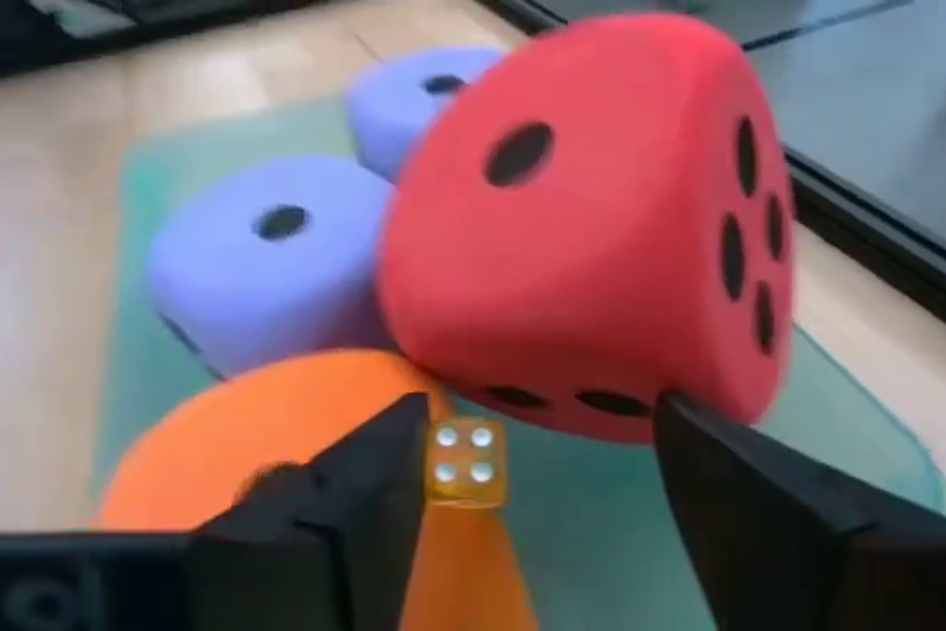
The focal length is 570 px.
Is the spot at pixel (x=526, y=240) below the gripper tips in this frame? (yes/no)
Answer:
no
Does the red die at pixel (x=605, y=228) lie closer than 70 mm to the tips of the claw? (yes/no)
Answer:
yes
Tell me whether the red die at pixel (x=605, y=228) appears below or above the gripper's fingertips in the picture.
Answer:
above
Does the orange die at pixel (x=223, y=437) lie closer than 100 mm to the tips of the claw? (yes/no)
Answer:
yes
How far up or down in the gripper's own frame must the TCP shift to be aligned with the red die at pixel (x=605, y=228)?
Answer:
up 35 mm
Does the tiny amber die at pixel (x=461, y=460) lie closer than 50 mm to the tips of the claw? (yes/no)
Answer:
yes
